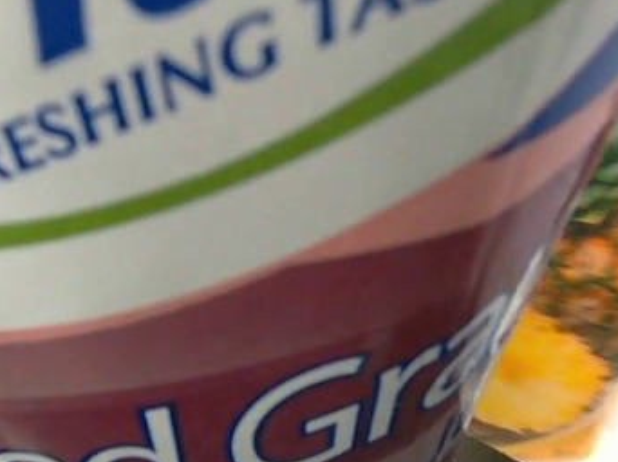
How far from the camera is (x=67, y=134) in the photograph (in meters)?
0.044

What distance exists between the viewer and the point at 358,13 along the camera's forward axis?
4.3cm

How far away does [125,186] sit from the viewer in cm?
4.6

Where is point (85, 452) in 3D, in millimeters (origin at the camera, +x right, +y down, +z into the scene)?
(-20, 20, 61)

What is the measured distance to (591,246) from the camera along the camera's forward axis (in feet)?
0.530

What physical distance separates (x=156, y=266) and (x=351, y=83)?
1.8 cm

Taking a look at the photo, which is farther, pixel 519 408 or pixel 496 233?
pixel 519 408

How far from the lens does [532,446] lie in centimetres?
22.0

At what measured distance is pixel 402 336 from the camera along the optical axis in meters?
0.059

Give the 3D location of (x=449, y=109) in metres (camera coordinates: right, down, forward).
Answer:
(0.009, -0.008, 0.047)

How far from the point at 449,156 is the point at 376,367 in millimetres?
20

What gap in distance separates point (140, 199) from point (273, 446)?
0.028m

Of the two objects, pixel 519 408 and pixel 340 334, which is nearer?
pixel 340 334

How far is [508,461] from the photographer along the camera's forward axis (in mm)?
95

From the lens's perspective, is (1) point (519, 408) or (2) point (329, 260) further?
(1) point (519, 408)

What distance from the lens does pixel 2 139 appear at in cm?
4.3

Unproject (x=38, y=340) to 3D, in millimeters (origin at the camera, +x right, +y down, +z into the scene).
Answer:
(-21, 8, 52)

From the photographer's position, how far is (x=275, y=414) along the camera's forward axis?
6.0 centimetres

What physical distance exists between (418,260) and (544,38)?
1.7cm

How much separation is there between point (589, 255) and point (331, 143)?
133 millimetres
